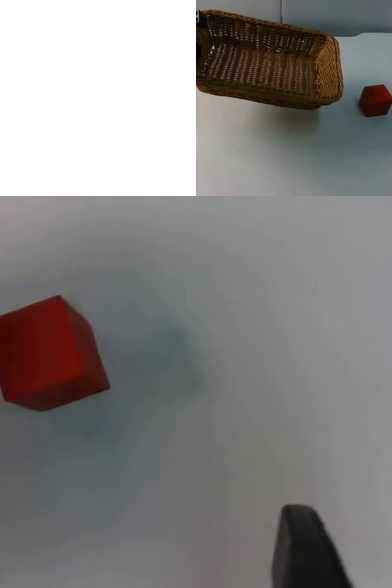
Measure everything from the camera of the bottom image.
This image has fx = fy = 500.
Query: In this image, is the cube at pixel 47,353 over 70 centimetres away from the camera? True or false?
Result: false
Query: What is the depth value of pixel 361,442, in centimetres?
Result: 29.6
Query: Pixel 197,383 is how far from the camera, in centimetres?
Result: 31.9
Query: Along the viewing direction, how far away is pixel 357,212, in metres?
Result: 0.333
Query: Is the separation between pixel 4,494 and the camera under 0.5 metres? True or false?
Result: true
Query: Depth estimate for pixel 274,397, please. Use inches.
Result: 12.2
